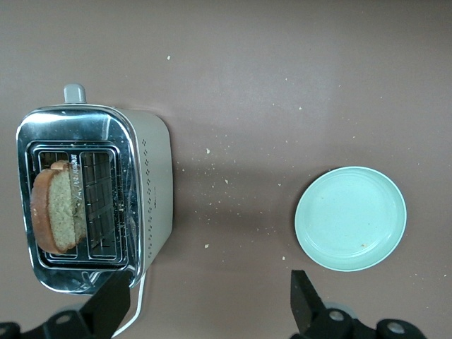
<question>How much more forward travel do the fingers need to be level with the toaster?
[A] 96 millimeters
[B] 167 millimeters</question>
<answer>B</answer>
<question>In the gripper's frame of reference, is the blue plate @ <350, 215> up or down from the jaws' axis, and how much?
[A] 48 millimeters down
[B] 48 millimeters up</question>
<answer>A</answer>
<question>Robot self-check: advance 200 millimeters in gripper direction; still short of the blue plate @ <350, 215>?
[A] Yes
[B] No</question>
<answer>A</answer>
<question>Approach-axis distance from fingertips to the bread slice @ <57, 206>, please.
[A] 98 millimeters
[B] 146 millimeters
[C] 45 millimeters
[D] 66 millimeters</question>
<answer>B</answer>
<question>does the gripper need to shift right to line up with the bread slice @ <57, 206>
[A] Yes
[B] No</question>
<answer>B</answer>
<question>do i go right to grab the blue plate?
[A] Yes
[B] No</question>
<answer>A</answer>
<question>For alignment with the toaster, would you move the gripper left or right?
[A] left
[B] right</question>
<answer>A</answer>
